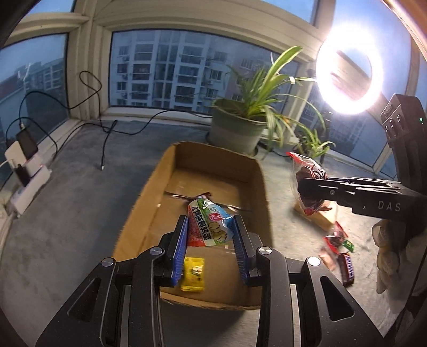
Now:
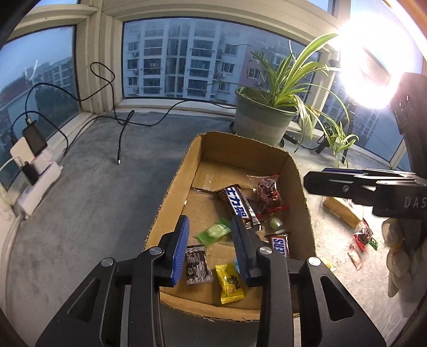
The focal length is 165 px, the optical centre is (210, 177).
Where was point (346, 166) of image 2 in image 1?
[324, 172]
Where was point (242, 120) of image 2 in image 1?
[217, 130]
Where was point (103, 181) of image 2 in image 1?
[88, 184]
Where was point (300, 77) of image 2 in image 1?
[272, 88]
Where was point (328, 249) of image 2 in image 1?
[297, 251]
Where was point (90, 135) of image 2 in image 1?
[77, 141]
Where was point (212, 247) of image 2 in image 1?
hidden
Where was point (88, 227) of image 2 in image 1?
[74, 225]
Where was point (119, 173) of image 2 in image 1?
[102, 177]
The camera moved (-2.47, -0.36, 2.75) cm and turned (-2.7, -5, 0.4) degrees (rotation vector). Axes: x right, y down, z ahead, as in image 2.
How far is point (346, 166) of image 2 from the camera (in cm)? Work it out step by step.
In image 1: (324, 172)
Lens distortion: too large to triangulate
Depth ≈ 42.1 cm
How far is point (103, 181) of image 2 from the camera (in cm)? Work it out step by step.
In image 1: (88, 184)
Lens distortion: too large to triangulate
Depth ≈ 24.5 cm
